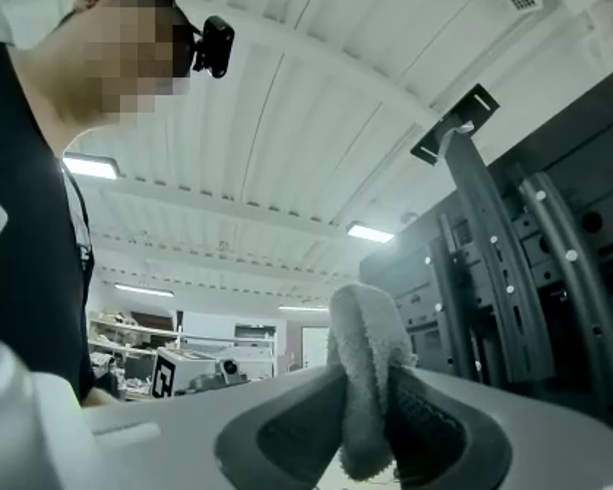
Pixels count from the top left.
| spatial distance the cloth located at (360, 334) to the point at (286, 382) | 4 cm |
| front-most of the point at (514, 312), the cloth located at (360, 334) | the cloth located at (360, 334) |
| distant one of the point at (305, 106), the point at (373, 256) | the point at (305, 106) |
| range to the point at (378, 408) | 8 cm |
